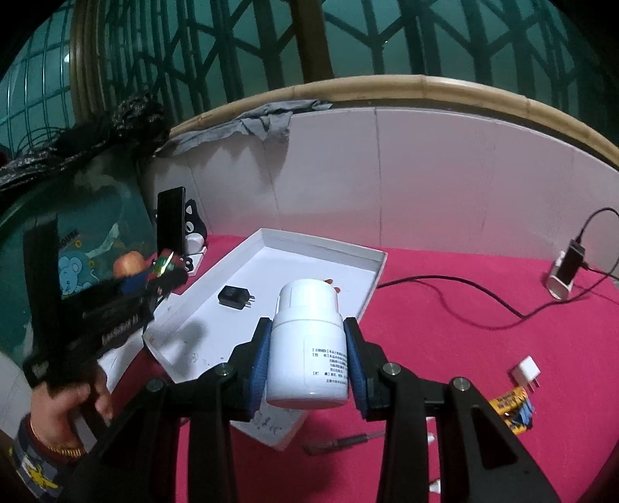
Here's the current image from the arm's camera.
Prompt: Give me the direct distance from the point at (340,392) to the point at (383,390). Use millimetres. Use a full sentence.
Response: The direct distance between the point at (340,392) and the point at (383,390) works out to 20 millimetres.

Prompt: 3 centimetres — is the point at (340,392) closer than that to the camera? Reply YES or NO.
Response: NO

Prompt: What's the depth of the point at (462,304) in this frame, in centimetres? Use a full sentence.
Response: From where the picture was taken, the point at (462,304) is about 29.2 centimetres away.

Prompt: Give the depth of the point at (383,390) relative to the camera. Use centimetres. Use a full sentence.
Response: The estimated depth of the point at (383,390) from the camera is 7.0 centimetres.

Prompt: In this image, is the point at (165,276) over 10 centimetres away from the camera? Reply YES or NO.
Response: YES

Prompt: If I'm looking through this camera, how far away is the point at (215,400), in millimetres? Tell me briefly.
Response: The depth of the point at (215,400) is 61 millimetres.

